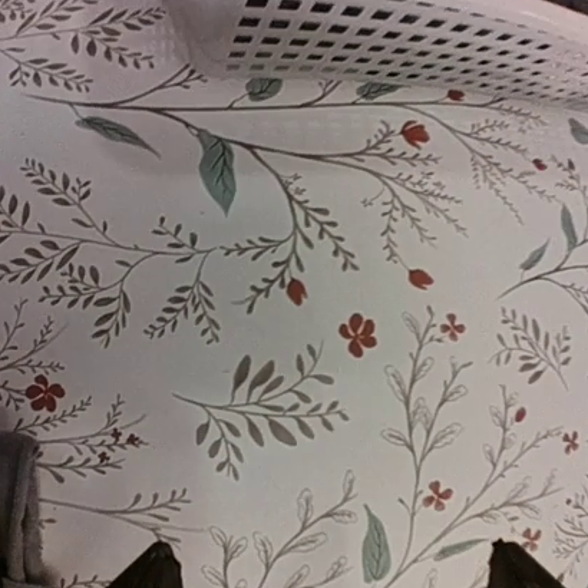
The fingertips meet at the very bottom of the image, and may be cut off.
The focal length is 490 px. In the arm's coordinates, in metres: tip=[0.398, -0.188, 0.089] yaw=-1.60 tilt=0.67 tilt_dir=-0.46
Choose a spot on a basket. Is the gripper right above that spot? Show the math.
Basket: at (545, 58)
Where the gripper would land: (261, 489)
Offset right in the picture: about 0.106 m
Offset up in the picture: about 0.175 m
Picture right, in the arm's axes = (cos(yaw), sin(yaw)) = (cos(-1.60), sin(-1.60)) = (-0.029, -1.000)
Picture up, in the arm's axes = (-sin(yaw), cos(yaw)) = (1.000, -0.029)
Move = offset right * picture right + offset up * picture up = 0.106 * (-0.029, -1.000) + 0.175 * (1.000, -0.029) = (0.172, -0.111) m
Goal = tip + move = (0.398, -0.188) + (0.172, -0.111) = (0.570, -0.299) m
Distance to move = sqrt(0.172^2 + (-0.111)^2) = 0.205 m
Lined up (within 0.02 m)? 0.205 >= 0.02, so no
